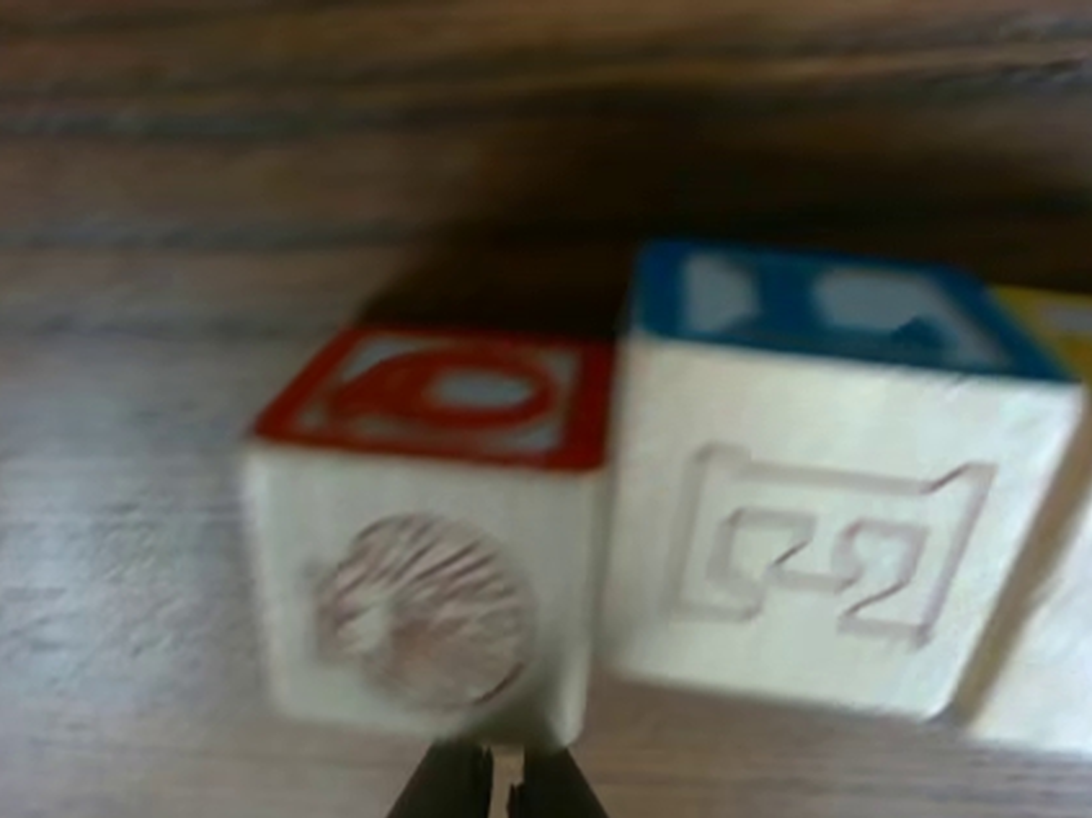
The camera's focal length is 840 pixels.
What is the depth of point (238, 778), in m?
0.136
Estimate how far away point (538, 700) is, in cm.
7.5
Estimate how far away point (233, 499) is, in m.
0.109
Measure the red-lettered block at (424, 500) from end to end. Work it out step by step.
Actual size ≈ 4.0 cm
Edge pixels: (410, 731), (435, 332)
Size in pixels = √((435 - 410)² + (731 - 332)²) = 400 px
